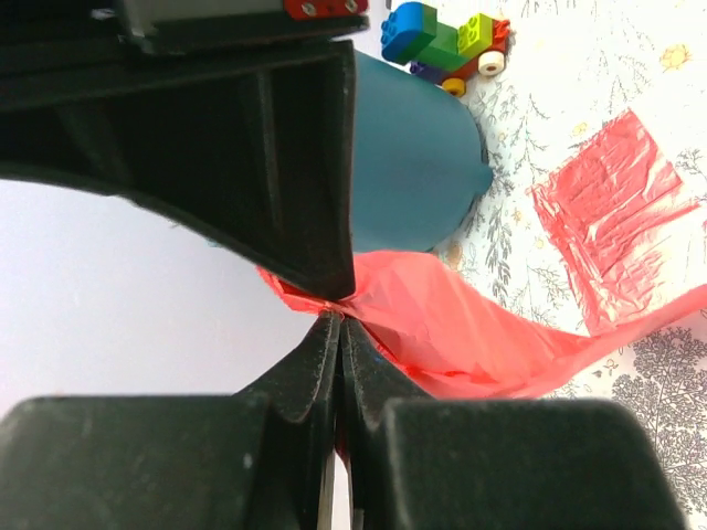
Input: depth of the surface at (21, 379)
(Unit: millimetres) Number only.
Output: 495
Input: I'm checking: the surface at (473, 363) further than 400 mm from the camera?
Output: no
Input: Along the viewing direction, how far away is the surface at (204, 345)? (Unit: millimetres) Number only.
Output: 582
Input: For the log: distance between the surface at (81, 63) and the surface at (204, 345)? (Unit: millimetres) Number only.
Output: 541
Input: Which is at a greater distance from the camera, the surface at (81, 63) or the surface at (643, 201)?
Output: surface at (643, 201)
